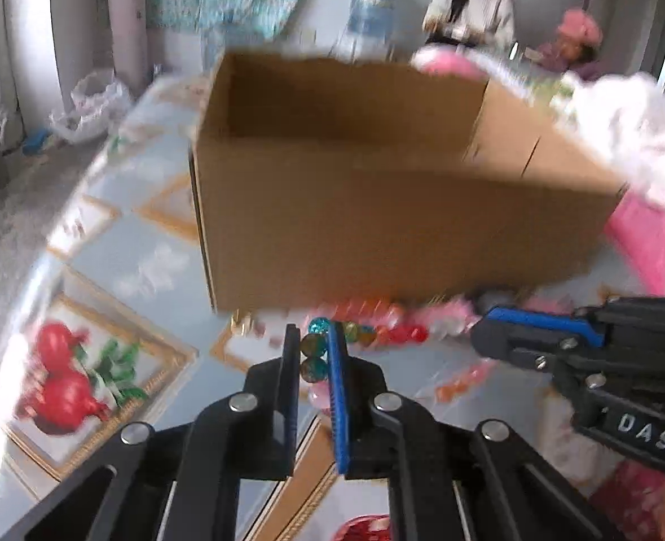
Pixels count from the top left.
The estimated depth of the spot at column 378, row 389 from the camera is 8.8 cm.
Straight-line distance, the spot at column 392, row 21 to the spot at column 234, row 379: 197.1 cm.
The depth of the spot at column 164, row 95 is 42.6 cm.
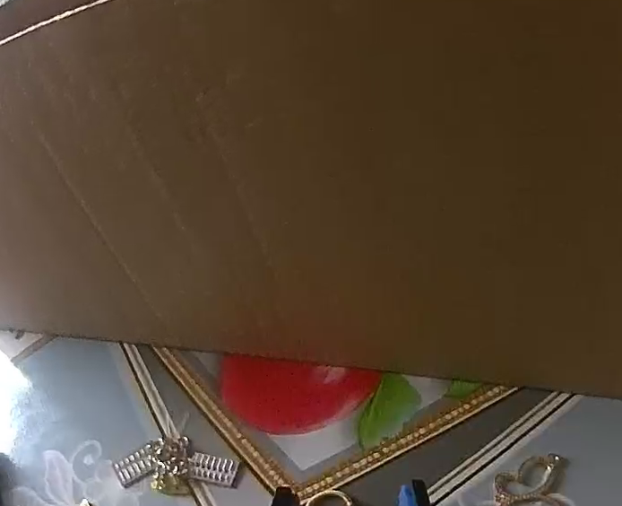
The estimated depth of the spot at column 260, row 251 from the camera is 12.4 cm.
Straight-line distance, the spot at column 260, row 251 to the spot at column 115, row 41: 5.6 cm.
The depth of the spot at column 578, row 91 is 7.2 cm.
